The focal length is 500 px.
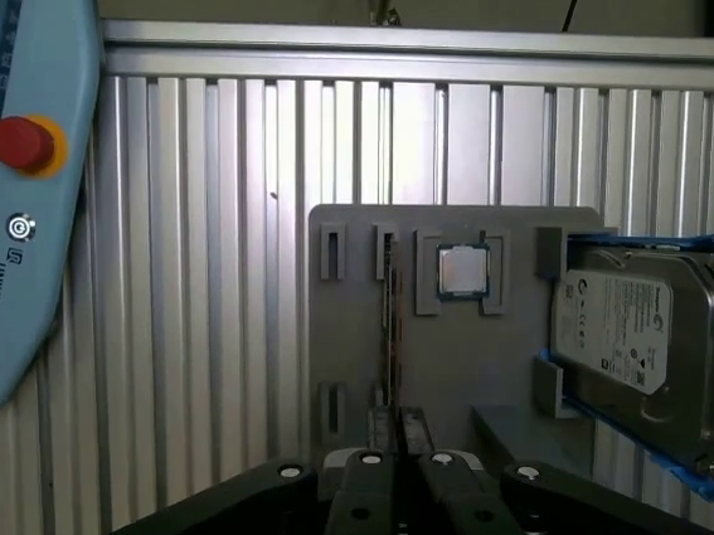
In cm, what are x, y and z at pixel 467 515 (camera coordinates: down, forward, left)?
(4.4, 8.7, -1.9)

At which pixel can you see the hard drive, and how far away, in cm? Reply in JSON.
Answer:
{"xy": [627, 337], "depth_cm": 26.5}

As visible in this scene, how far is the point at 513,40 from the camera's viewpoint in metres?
0.345

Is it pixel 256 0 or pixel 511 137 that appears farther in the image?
pixel 256 0

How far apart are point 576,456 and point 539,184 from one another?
0.667ft

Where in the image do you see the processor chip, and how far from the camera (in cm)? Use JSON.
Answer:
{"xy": [464, 270], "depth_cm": 33.7}

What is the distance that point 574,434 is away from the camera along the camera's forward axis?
0.365 metres

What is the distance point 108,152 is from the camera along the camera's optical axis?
33.5cm

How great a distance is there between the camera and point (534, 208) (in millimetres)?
349

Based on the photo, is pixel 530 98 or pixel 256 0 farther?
pixel 256 0

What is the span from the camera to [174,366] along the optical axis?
34.8 centimetres

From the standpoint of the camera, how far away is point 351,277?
1.131 feet

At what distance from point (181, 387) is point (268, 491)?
0.902ft

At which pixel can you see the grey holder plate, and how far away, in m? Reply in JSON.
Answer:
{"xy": [351, 325], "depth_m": 0.347}

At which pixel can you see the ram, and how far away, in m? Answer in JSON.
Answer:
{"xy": [391, 325], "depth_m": 0.342}

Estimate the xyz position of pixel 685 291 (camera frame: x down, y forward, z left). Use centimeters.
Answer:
(1.1, 22.4, -15.0)

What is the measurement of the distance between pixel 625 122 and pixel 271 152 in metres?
0.254

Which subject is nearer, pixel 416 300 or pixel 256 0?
pixel 416 300

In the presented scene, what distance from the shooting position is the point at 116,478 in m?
0.351

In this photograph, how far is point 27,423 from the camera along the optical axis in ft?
1.131

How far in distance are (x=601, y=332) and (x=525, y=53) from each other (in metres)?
0.199
